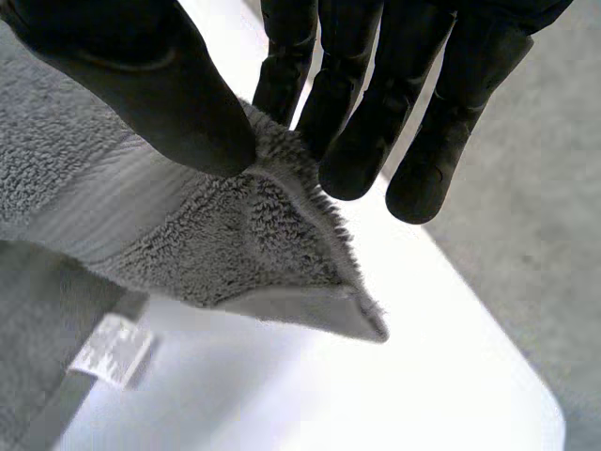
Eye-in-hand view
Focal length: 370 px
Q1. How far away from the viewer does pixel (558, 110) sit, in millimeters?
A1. The camera is 526 millimeters from pixel (558, 110).

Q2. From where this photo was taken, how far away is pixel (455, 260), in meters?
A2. I'd estimate 0.667 meters.

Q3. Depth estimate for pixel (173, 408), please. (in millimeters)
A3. 273 millimeters from the camera.

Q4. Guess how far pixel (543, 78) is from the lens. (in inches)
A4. The camera is 20.9 inches from pixel (543, 78).

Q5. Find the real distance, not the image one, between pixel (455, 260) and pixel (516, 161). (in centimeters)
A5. Around 19.7 centimeters, point to point.

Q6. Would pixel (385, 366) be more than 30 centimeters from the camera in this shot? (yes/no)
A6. yes

